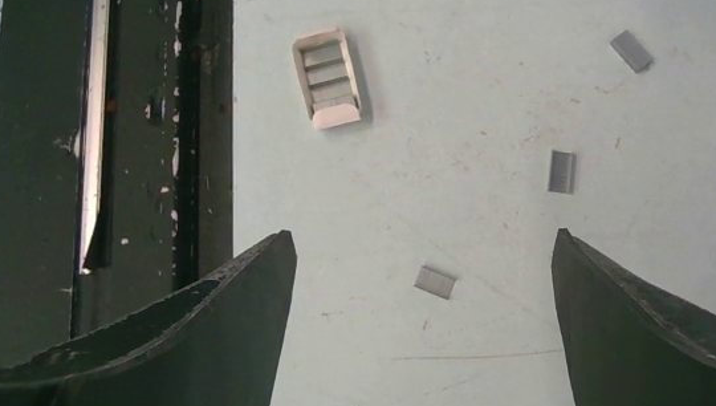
The camera sees point <298, 313> at a depth of 13.7 inches.
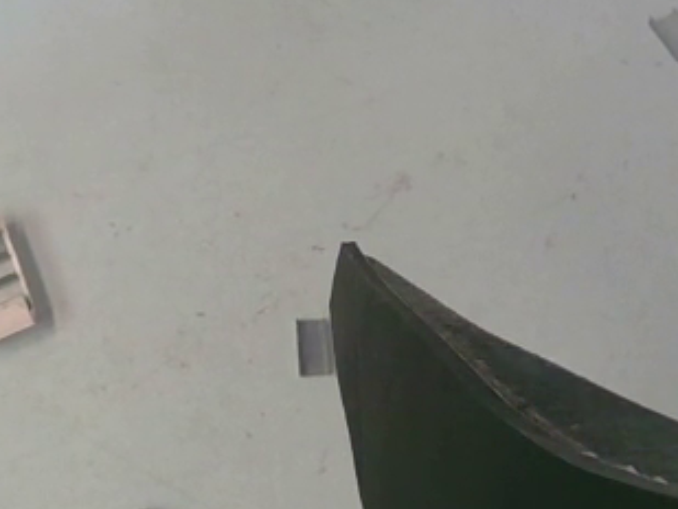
The camera sees point <255, 461> at a depth of 16.4 inches.
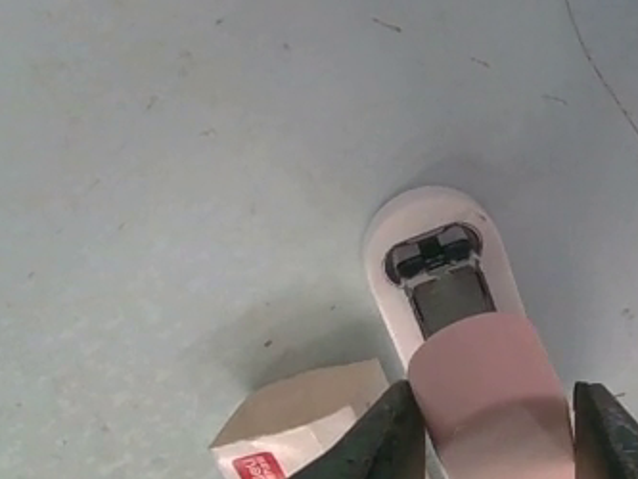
The camera sees point <531, 133> at a depth of 6.3 inches.
